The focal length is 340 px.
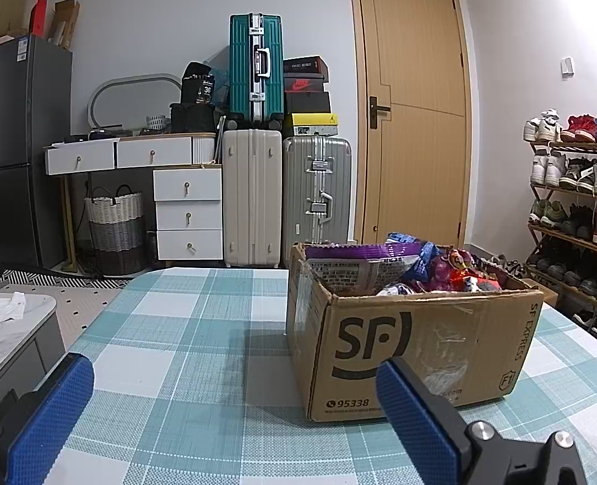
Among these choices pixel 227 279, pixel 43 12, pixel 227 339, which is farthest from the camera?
pixel 43 12

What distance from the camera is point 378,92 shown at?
2.363 m

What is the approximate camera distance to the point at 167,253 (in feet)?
6.459

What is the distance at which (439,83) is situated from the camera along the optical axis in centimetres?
239.4

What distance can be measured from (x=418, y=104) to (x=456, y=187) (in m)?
0.746

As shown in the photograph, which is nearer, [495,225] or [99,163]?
[99,163]

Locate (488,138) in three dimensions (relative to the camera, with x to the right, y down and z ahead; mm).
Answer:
(1793, -949, 2660)

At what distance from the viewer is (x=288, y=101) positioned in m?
1.971

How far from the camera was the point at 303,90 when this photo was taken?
76.88 inches

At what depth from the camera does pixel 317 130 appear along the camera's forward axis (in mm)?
1949

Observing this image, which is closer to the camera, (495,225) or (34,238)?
(34,238)

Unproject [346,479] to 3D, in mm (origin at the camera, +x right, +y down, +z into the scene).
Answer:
(45, 175, 207)

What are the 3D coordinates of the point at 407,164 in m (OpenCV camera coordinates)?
(0.882, -0.610, 2.545)

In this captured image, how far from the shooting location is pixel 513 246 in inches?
95.34

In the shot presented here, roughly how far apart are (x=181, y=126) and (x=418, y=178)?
182.0 centimetres

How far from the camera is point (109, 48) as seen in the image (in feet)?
6.406

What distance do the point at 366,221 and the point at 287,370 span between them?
2351mm

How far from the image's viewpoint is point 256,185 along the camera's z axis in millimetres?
1879

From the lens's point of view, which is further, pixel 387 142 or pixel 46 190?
pixel 387 142

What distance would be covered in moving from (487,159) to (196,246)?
2633 millimetres

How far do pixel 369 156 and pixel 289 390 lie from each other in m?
2.375

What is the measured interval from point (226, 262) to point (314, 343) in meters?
1.804

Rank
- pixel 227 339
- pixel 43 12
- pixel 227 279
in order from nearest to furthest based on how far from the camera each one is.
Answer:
pixel 227 339 → pixel 227 279 → pixel 43 12
